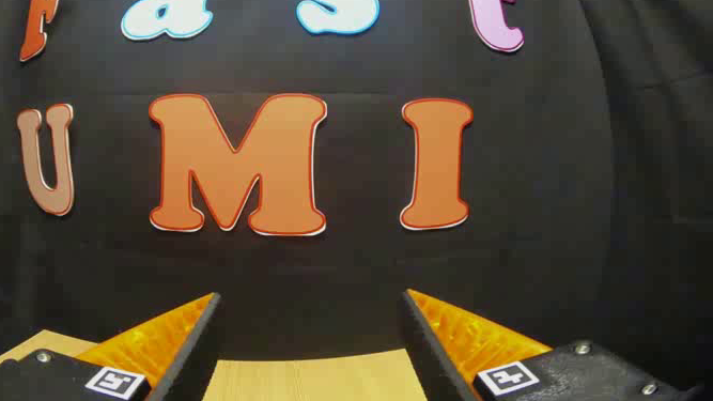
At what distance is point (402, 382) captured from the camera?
2.141ft

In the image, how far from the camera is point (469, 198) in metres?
0.766

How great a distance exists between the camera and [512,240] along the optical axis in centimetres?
80.7

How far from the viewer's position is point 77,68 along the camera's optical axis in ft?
1.826

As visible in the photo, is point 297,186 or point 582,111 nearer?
point 297,186

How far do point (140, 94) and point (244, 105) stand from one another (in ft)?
0.807

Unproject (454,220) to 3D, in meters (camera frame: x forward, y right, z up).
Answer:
(0.765, 0.225, -0.058)

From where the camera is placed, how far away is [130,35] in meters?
0.578

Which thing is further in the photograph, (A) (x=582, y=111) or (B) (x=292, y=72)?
(A) (x=582, y=111)

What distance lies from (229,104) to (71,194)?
1.539ft

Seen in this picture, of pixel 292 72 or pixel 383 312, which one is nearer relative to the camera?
pixel 292 72

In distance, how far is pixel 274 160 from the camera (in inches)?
26.30

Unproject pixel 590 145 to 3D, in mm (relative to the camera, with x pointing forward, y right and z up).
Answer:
(837, 703, 142)

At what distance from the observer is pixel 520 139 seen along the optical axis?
78.2 centimetres

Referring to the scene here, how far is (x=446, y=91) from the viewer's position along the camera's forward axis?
729 millimetres

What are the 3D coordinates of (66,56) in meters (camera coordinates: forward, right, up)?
(0.540, -0.703, 0.373)

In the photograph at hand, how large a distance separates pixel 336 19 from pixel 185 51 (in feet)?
1.149

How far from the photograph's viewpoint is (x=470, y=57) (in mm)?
734

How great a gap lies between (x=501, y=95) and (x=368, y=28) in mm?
376

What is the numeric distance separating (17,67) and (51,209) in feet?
1.436

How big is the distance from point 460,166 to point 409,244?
0.740 feet
